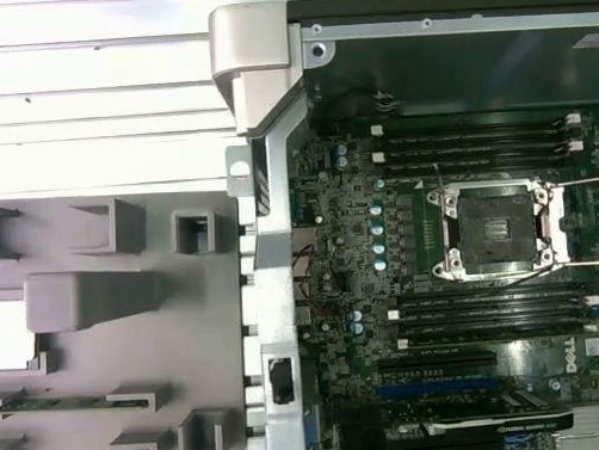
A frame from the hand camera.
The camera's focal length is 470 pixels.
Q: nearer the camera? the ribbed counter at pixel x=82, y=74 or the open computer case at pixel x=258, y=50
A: The open computer case.
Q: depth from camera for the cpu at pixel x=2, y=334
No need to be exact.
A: 36 cm.
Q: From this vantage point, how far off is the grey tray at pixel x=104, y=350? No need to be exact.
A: 37 cm.
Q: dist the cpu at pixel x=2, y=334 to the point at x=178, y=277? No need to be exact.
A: 13 cm.
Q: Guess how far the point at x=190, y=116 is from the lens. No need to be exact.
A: 39 cm.
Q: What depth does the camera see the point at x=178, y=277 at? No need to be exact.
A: 37 cm.
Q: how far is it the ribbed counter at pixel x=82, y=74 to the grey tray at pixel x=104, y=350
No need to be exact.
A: 22 cm.
